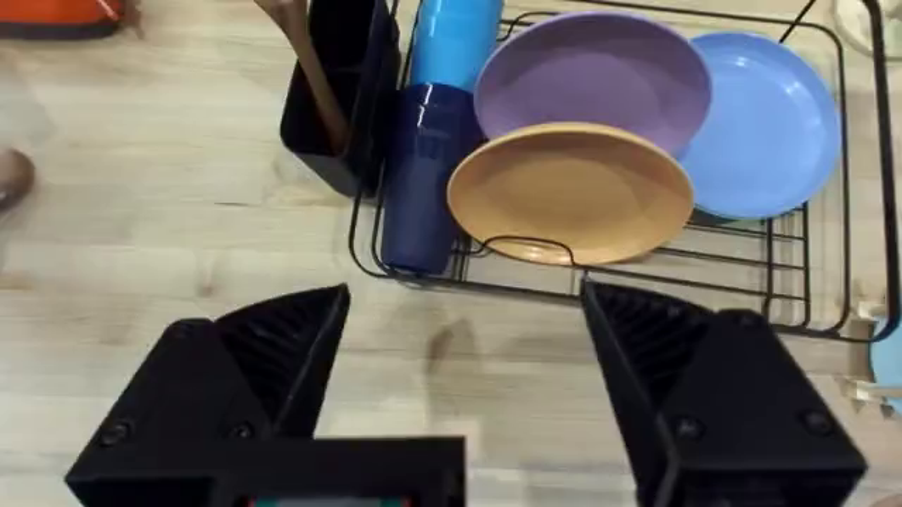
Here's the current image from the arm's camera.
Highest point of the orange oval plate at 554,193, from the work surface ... 16.1 cm.
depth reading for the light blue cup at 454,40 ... 42.4 cm.
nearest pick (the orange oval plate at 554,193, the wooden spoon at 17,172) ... The orange oval plate.
